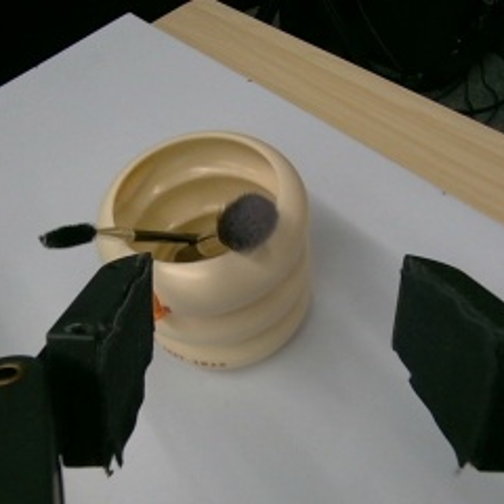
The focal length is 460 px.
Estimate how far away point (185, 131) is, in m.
0.39
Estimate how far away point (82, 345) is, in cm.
6.7
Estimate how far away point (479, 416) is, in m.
0.07
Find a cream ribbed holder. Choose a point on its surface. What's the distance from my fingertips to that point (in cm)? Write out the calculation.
Where the fingertips would meet: at (266, 278), depth ≈ 11.2 cm
Cream ribbed holder: at (236, 295), depth ≈ 19.5 cm
Ahead = object depth − fingertip depth = 19.5 − 11.2 = 8.3 cm
Right of the fingertips ≈ -0.6 cm
Down from the fingertips ≈ 1.2 cm
Total distance = √(ahead² + right² + down²) = √(8.3² + (-0.6)² + 1.2²) = 8.4 cm
